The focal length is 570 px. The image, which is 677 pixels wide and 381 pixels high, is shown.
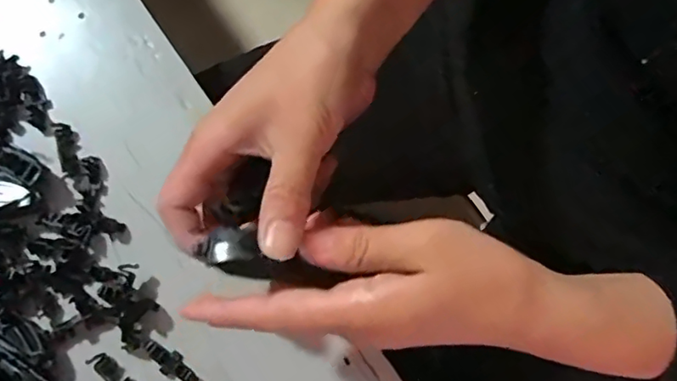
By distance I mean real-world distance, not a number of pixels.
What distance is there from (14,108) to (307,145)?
8.30 inches

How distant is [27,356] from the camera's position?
29.8 cm

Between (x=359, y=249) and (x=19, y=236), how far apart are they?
21.1cm

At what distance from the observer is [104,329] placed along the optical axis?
31.6 centimetres

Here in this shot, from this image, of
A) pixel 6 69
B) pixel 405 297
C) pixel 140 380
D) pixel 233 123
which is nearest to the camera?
pixel 405 297

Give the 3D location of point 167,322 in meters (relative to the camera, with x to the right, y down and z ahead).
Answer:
(-0.098, 0.075, 0.317)

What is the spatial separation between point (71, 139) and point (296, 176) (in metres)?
0.179

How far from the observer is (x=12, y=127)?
0.340 meters

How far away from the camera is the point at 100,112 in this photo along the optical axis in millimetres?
350

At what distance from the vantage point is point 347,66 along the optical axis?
0.253m

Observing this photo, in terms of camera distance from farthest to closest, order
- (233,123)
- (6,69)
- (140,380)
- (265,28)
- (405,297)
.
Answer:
(265,28) → (6,69) → (140,380) → (233,123) → (405,297)

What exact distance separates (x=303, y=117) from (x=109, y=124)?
165 millimetres

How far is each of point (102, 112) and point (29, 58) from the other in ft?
0.195

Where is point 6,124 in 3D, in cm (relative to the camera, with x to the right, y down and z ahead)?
(-20.0, -4.0, 33.6)

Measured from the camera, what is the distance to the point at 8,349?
297mm

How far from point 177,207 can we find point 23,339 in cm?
13.0

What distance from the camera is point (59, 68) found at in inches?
14.06

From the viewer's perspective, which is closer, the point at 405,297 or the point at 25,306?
the point at 405,297

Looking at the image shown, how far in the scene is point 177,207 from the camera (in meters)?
0.262

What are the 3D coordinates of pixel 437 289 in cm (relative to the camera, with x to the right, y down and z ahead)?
(3.9, 3.9, 22.5)

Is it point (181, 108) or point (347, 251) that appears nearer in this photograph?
point (347, 251)

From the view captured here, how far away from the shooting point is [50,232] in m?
0.325

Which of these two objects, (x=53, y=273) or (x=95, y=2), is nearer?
(x=53, y=273)
